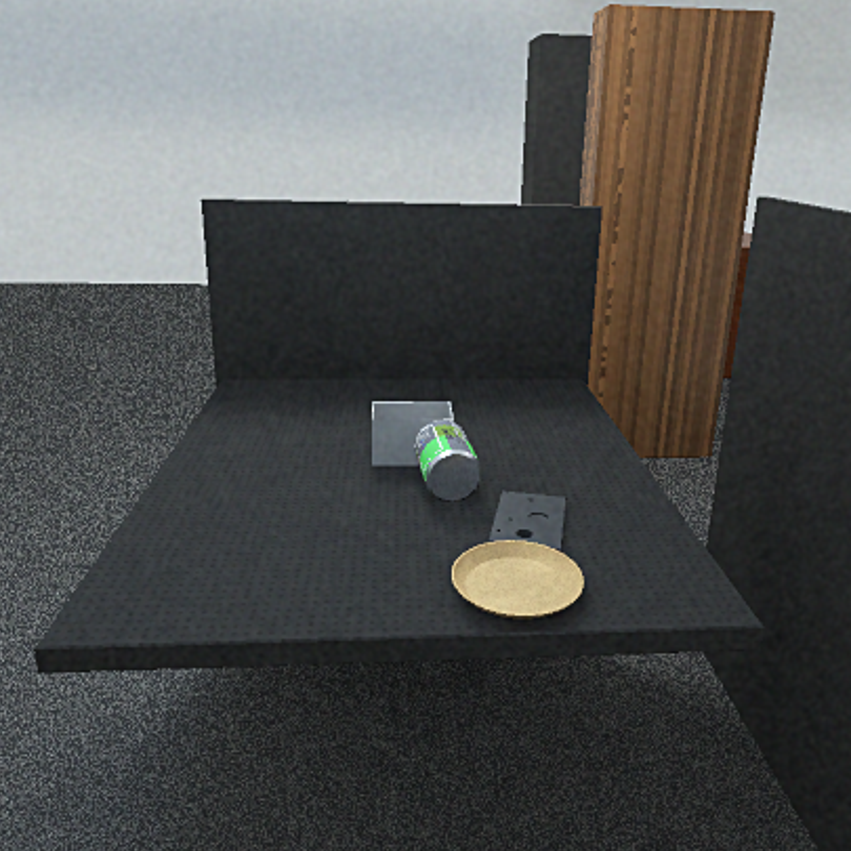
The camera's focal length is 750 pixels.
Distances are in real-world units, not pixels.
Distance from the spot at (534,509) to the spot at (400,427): 23.2 centimeters
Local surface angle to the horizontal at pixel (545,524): 3°
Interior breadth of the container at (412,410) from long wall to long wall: 6.9 centimeters
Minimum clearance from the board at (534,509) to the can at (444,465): 3.2 centimeters
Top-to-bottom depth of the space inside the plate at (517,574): 1.3 centimeters
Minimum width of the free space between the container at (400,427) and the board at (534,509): 11.6 centimeters
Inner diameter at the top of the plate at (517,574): 13.4 centimeters
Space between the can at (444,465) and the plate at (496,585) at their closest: 12.7 centimeters
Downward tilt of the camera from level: 22°
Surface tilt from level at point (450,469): 90°
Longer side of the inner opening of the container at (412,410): 11.1 centimeters
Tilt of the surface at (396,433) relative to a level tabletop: 90°
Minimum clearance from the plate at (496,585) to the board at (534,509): 1.0 centimeters
